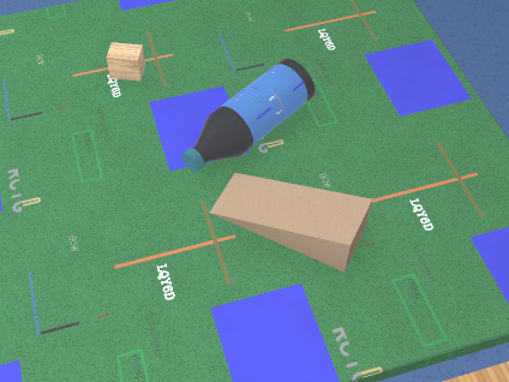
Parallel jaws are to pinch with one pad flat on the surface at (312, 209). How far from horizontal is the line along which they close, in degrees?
71
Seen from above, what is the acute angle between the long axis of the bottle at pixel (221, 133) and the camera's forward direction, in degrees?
42
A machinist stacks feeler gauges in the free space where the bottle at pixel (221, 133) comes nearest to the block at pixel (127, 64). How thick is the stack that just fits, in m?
0.149
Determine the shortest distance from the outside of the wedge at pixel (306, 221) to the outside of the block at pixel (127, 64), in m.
0.219
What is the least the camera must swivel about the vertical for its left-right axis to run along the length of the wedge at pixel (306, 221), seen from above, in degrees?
26
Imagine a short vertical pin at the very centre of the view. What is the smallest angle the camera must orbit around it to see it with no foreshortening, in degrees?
55
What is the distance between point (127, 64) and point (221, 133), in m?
0.208
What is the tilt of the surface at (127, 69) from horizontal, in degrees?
90
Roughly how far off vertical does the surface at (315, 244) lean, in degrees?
0
